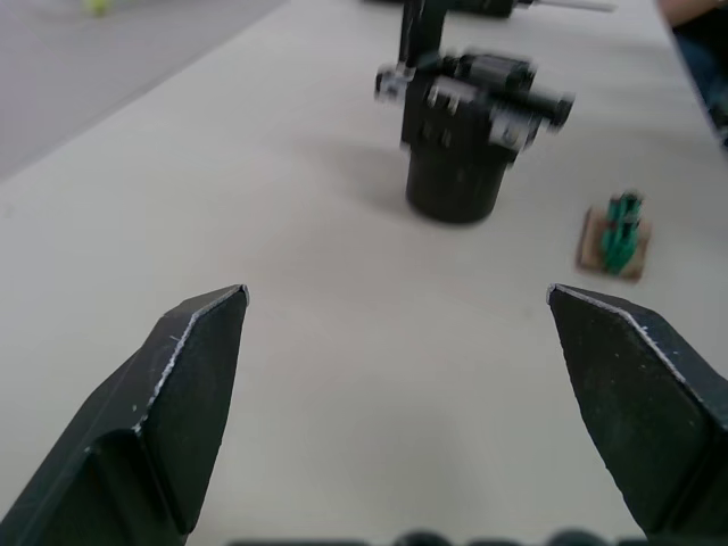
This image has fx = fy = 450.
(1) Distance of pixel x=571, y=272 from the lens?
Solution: 20.2 cm
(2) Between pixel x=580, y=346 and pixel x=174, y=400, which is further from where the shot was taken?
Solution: pixel x=580, y=346
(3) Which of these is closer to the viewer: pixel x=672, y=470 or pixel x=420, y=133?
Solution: pixel x=672, y=470
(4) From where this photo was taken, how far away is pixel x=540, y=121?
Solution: 18.8 cm
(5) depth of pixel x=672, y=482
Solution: 6.3 cm
